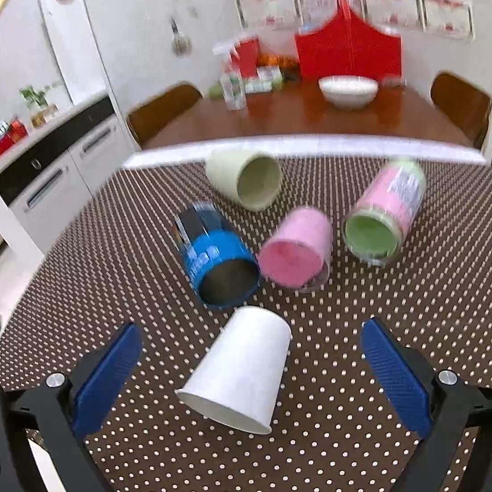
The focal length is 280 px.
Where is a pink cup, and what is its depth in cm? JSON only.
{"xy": [298, 252], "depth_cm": 27.5}
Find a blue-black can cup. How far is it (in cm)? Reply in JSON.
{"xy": [221, 268], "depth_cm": 26.2}
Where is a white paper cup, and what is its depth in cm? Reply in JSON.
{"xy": [233, 386], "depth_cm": 16.0}
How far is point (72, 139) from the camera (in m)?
1.10
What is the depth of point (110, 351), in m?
0.08
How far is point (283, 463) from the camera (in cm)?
16.4
